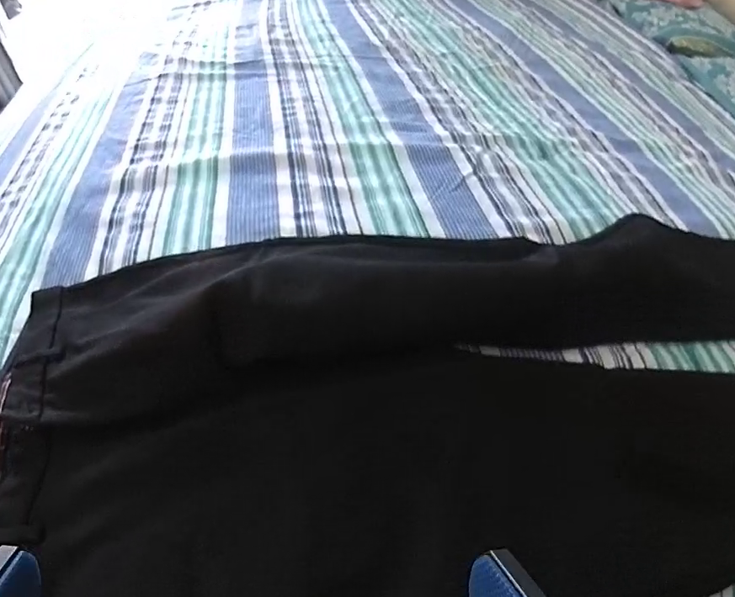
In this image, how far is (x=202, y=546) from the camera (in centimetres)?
26.1

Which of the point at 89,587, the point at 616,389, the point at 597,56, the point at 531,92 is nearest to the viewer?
the point at 89,587

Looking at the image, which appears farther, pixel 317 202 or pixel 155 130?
pixel 155 130

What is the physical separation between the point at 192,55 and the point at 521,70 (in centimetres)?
60.2

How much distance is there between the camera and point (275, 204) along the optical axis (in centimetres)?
52.6

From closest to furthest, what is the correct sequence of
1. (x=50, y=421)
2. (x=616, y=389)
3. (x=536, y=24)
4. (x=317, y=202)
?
1. (x=50, y=421)
2. (x=616, y=389)
3. (x=317, y=202)
4. (x=536, y=24)

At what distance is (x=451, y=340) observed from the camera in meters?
0.373

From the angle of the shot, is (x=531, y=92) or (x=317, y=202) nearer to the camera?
(x=317, y=202)

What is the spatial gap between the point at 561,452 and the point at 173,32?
116.6 cm

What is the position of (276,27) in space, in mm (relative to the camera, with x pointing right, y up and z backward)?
(-157, 587, -994)

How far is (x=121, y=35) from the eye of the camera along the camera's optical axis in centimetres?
108.9

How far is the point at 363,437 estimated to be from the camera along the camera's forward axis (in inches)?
12.50

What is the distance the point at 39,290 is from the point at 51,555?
282mm

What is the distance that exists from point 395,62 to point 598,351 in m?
0.633

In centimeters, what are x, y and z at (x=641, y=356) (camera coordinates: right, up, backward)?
(23.0, -3.6, -38.9)

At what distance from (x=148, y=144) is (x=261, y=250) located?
31.3 centimetres

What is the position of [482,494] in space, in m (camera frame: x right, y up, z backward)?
(0.073, -0.114, -0.294)

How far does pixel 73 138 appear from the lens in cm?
68.9

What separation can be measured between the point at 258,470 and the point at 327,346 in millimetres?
94

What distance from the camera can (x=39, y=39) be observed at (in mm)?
2377

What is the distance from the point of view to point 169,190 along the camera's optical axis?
56.0 cm

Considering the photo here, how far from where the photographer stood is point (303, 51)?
871 mm
